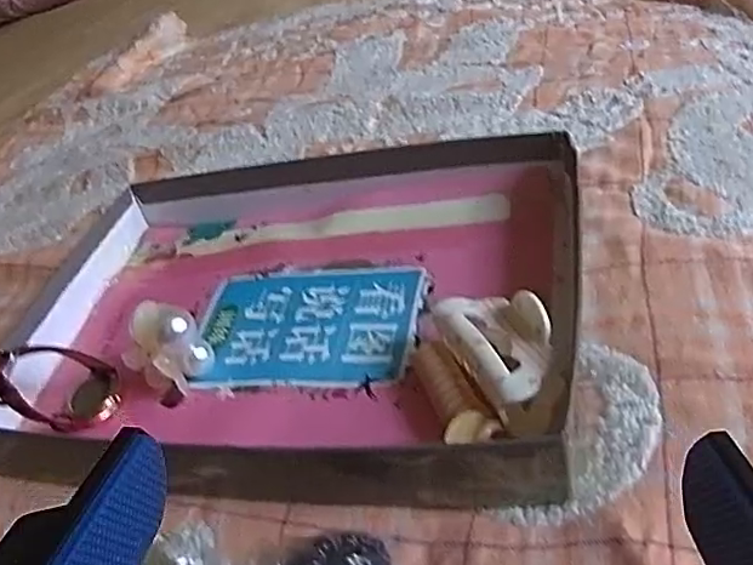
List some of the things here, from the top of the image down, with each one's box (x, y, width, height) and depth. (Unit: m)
1. white hair claw clip: [430, 291, 122, 141]; 0.306 m
2. white hair claw clip: [122, 298, 93, 97]; 0.343 m

